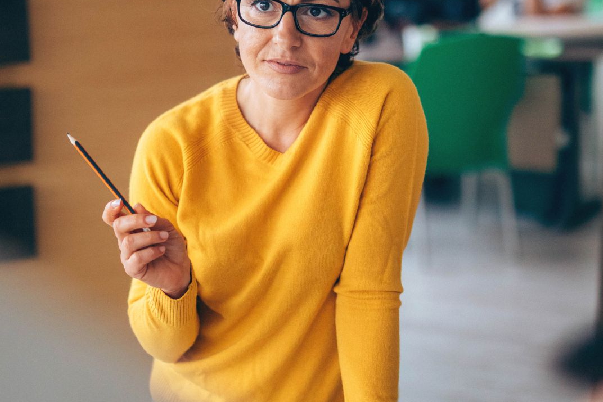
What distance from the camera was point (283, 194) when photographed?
4.49 ft

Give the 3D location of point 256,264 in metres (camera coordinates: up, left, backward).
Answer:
(-0.08, 0.06, -1.38)

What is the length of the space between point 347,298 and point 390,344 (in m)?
0.08

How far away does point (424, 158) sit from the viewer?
4.73 feet

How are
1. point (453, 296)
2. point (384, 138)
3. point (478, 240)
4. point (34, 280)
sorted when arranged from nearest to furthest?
1. point (384, 138)
2. point (34, 280)
3. point (453, 296)
4. point (478, 240)

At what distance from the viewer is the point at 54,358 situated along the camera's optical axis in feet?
1.55

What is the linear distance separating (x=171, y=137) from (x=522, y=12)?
5.03 metres

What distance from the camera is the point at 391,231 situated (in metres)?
1.35

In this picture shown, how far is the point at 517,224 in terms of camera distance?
217 inches

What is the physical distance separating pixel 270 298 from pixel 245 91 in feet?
0.93

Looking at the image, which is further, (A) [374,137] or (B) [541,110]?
(B) [541,110]

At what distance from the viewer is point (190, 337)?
1.38 metres

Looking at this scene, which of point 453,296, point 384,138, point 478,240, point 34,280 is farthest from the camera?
point 478,240

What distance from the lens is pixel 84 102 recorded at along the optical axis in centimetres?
284

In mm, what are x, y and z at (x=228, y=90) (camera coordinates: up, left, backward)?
(151, 100, -1435)

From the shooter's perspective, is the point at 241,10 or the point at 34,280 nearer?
the point at 241,10

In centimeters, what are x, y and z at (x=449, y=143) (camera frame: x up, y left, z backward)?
(26, -66, -475)

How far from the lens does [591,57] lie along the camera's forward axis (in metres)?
5.27

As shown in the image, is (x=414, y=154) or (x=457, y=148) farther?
(x=457, y=148)

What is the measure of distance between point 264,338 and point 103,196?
1610 mm

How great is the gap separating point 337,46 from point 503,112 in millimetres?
3546

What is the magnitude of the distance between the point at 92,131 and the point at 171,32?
0.36 m

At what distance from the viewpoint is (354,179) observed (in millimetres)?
1335
